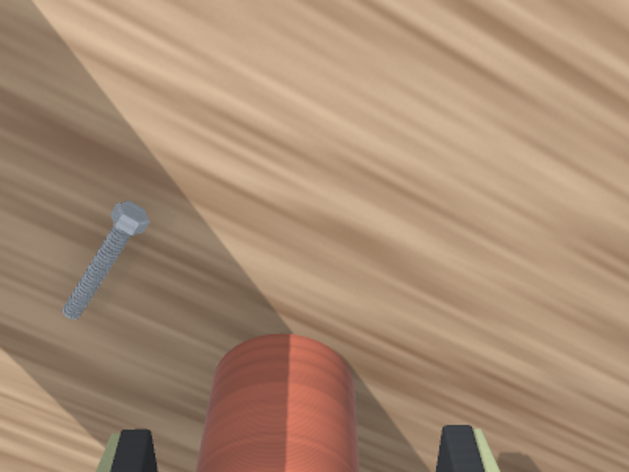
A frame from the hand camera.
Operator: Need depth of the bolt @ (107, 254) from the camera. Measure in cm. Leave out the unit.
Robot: 13.9
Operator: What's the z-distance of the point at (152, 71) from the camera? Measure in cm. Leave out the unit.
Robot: 12.6
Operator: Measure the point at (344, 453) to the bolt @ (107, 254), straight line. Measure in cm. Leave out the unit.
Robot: 6.0
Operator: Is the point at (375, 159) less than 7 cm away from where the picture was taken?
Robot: no
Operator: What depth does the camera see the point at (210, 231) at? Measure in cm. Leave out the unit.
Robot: 14.2
